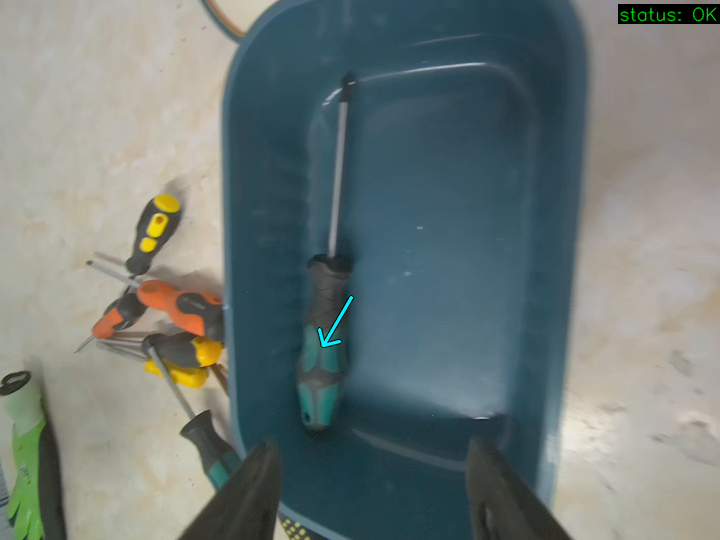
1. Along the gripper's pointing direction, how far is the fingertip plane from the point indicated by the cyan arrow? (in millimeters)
About 99 millimetres.
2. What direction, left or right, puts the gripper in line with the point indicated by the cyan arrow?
Left.
